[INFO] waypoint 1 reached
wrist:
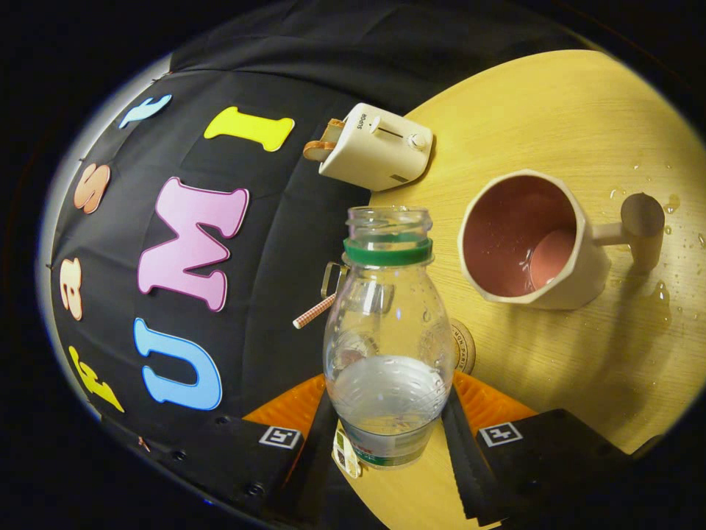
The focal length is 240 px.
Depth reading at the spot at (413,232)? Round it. around 8 cm
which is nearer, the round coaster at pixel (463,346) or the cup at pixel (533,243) the cup
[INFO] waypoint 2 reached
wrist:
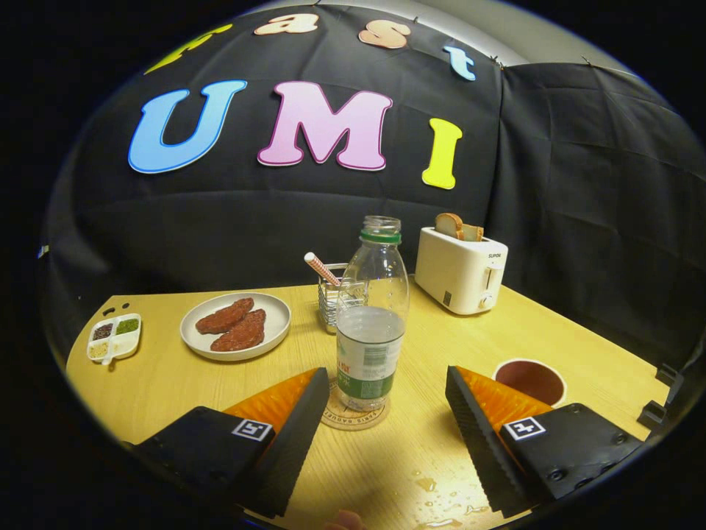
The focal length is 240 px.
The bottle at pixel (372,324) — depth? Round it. around 17 cm
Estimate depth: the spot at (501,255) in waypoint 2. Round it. around 41 cm
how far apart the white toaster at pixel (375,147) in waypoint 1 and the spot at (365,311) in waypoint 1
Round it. around 34 cm
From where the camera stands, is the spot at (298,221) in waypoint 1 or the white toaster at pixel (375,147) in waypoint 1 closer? the white toaster at pixel (375,147) in waypoint 1
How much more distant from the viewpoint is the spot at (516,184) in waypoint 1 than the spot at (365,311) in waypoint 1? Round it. around 3 cm
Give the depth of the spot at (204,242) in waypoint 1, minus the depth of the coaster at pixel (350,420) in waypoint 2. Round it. 35 cm
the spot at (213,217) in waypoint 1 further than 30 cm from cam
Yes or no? yes
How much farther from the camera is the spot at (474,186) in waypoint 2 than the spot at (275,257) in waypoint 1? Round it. 22 cm
